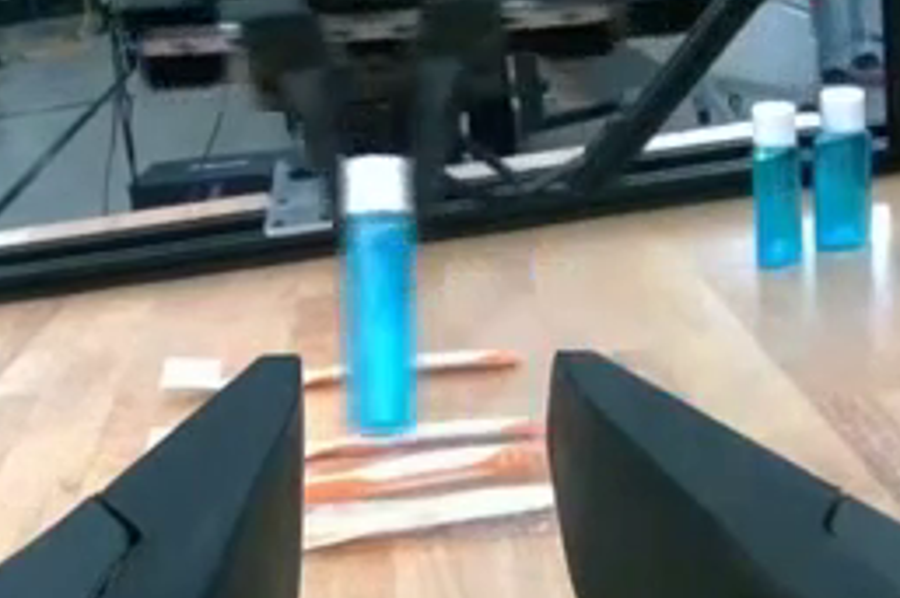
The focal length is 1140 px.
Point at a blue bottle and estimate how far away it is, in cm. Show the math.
Pixel: (775, 113)
Edges: (777, 103), (777, 267)
Apparent span = 267 − 103 = 164 px
Real span ≈ 9.3 cm
Depth = focal length × real span / apparent span = 1140 × 9.3 / 164 = 64.6 cm
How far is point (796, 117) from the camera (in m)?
0.620
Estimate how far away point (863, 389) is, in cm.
49.5
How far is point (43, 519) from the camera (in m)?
0.499
